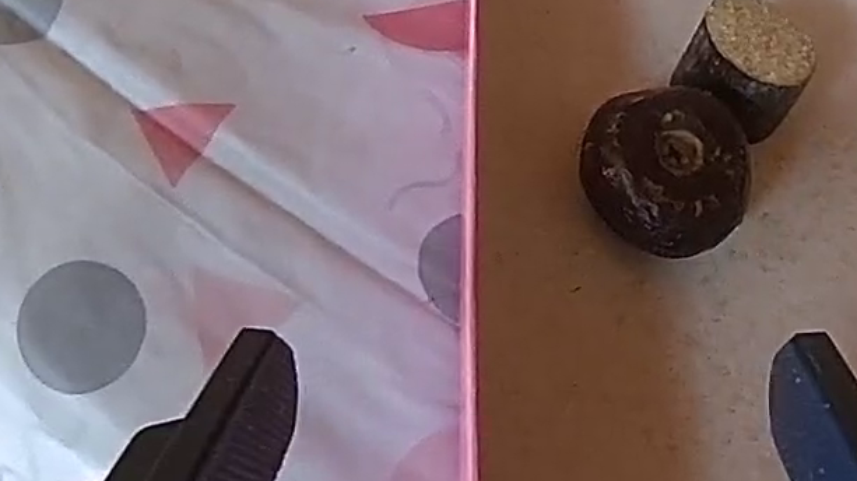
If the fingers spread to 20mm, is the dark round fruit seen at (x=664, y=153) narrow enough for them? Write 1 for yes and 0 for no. 0
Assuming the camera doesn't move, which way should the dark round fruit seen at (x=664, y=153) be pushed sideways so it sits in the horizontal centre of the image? left
